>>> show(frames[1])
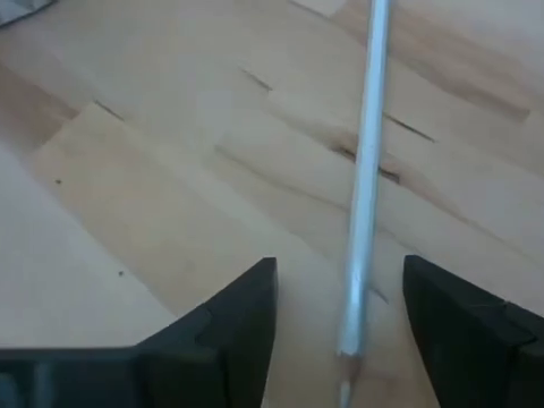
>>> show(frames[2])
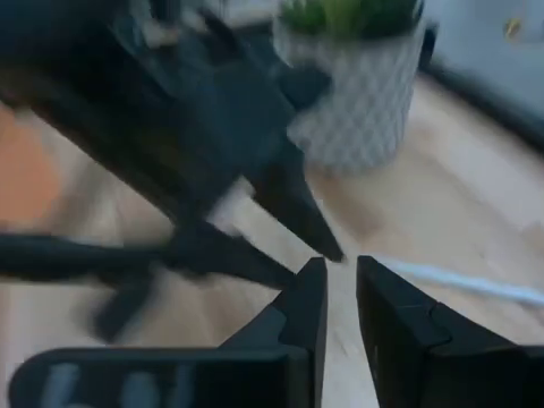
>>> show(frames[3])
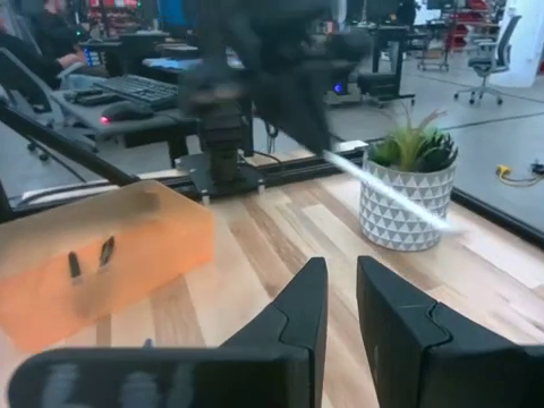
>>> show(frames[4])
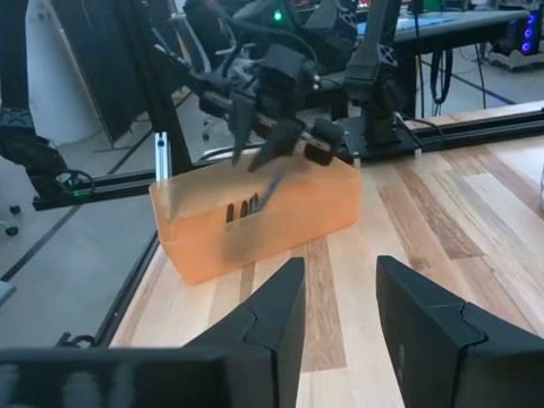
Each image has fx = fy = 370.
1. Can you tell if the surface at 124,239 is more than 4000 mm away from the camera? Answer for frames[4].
no
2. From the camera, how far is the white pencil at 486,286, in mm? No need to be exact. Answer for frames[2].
approximately 261 mm
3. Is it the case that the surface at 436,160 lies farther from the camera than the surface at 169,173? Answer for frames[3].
no
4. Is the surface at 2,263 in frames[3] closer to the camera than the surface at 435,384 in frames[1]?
no
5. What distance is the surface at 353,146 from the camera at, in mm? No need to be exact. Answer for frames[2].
approximately 333 mm
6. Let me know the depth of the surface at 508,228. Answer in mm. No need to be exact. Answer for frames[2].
approximately 294 mm
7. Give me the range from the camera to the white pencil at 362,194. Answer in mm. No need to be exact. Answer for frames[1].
approximately 120 mm
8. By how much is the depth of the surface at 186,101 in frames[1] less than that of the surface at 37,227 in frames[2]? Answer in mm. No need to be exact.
194 mm
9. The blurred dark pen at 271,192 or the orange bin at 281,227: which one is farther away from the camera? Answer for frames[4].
the blurred dark pen
